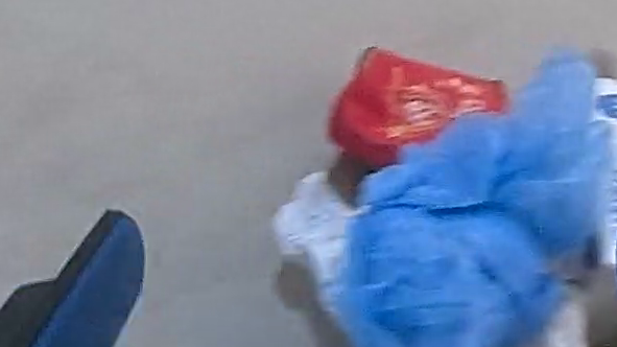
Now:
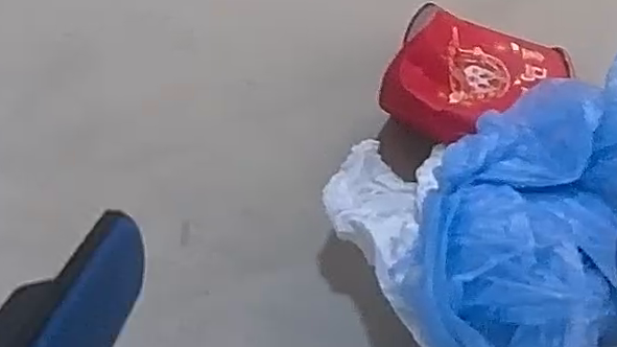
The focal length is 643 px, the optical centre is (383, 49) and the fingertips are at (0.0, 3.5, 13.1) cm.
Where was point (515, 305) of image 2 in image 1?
[416, 309]
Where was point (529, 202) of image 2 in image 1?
[438, 221]
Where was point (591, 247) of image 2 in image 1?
[494, 259]
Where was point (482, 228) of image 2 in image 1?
[391, 245]
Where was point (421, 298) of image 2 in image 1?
[350, 308]
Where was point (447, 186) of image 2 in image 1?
[367, 210]
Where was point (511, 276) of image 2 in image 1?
[416, 286]
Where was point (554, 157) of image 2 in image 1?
[461, 182]
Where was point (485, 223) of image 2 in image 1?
[394, 240]
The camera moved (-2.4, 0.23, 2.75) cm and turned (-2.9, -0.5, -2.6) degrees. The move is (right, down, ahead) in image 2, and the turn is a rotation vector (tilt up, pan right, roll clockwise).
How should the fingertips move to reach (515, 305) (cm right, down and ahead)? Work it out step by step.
Same point in image 1: (416, 309)
Lens distortion: too large to triangulate
Depth by eye ~ 14.4 cm
Right of the camera ~ 3.2 cm
Down from the camera ~ 6.2 cm
From the fingertips = (right, down, depth) - fingertips = (3.2, 6.2, 14.4) - (0.0, 3.5, 13.1) = (3.2, 2.7, 1.3) cm
Is that point where the fingertips would close? no
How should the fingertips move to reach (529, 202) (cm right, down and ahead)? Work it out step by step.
Same point in image 1: (438, 221)
Lens distortion: small
With the camera's turn undone = (438, 221) rotated by (2.9, 0.5, 2.6) degrees = (436, 189)
Shift in x = 436 - 529 = -93 px
Pixels from centre = 436 - 383 = 53 px
Depth = (focal length * move right - pixels from centre * move ahead) / shift = (643 * (-2.4) - 53 * 2.75) / (-93) = (-1543.2 - 145.75) / (-93) = -1688.95 / (-93) = 18.2 cm
Right of the camera ~ 4.3 cm
Down from the camera ~ 4.5 cm
From the fingertips = (right, down, depth) - fingertips = (4.3, 4.5, 18.2) - (0.0, 3.5, 13.1) = (4.3, 1.0, 5.1) cm
Is that point where the fingertips would close? no
